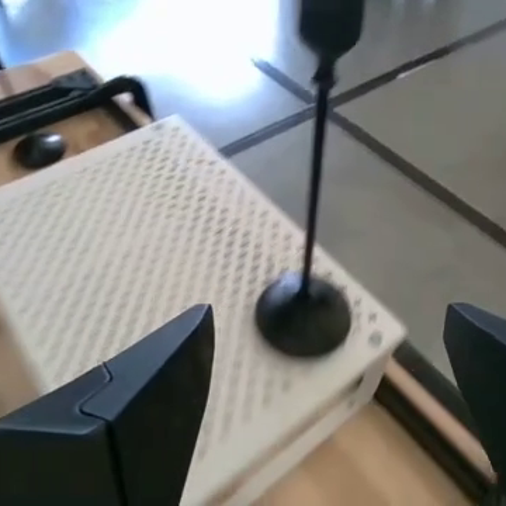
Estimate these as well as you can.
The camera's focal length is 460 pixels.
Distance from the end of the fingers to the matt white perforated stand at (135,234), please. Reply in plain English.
approx 11.9 inches
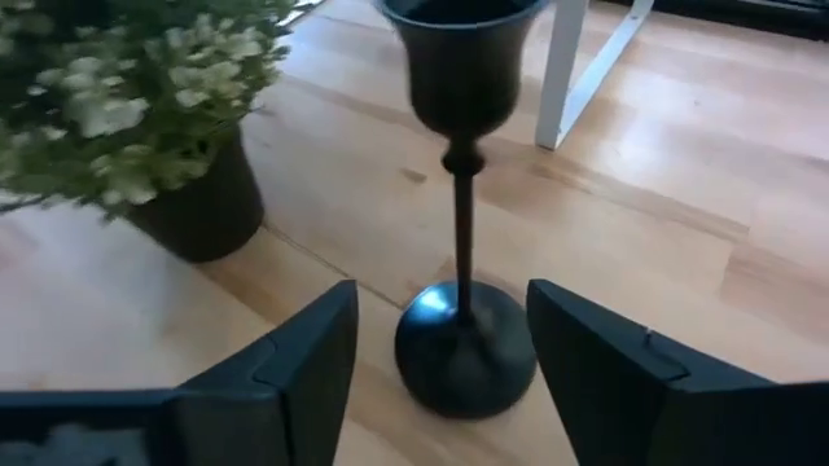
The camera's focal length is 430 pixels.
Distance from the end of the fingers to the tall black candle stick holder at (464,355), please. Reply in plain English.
approx 3.8 inches
